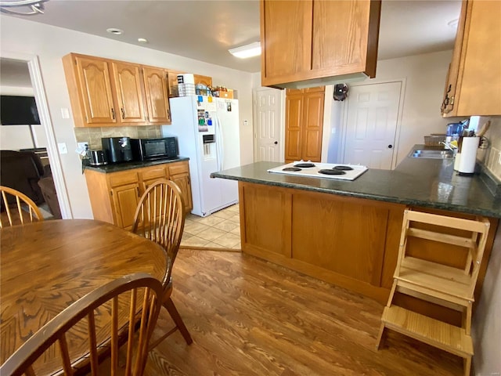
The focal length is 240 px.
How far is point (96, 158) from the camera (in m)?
2.94
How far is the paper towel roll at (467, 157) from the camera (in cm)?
182.8
